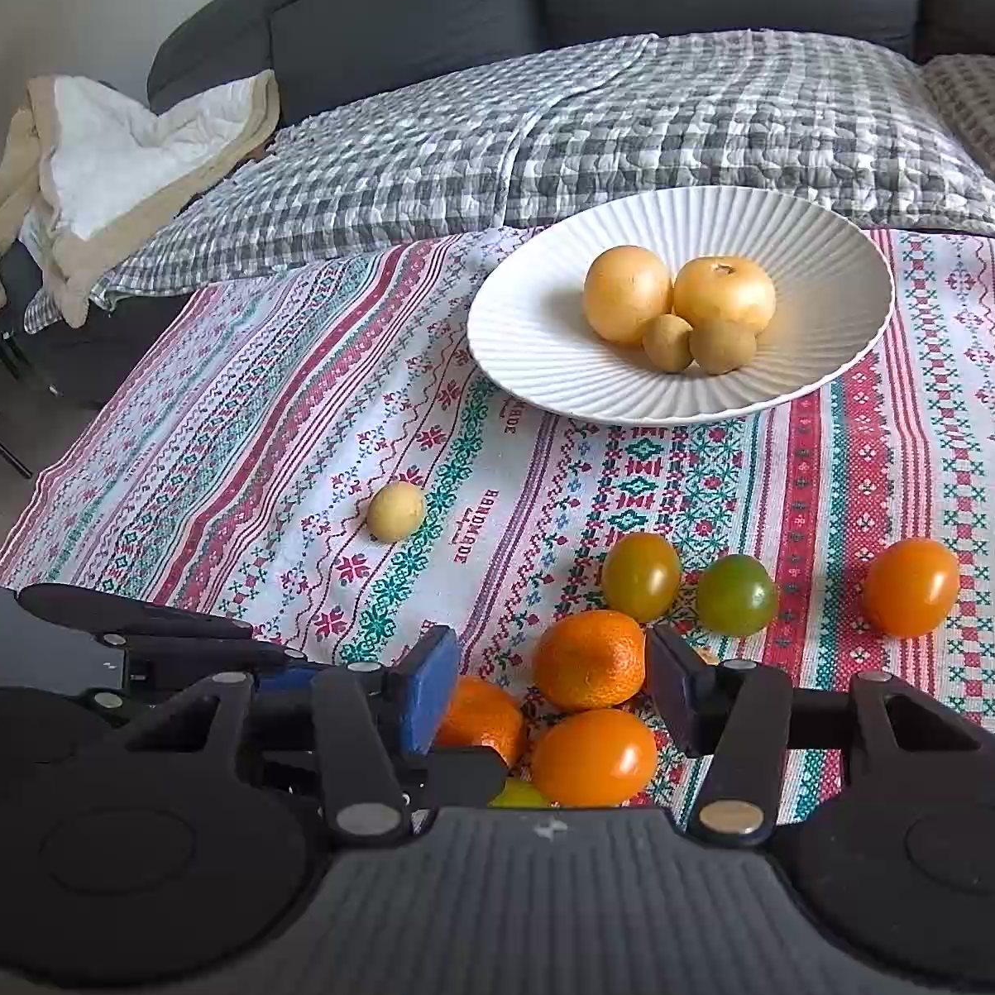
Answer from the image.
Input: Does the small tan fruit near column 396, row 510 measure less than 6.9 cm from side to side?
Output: yes
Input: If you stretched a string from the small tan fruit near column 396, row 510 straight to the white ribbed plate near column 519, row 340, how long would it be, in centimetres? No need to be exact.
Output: approximately 10 cm
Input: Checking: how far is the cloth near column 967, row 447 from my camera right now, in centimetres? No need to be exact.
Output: approximately 21 cm
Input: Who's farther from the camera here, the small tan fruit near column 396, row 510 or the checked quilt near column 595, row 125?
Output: the checked quilt
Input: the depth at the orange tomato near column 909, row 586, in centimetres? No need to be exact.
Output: approximately 17 cm
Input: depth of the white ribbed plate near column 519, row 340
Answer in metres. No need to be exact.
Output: approximately 0.30 m
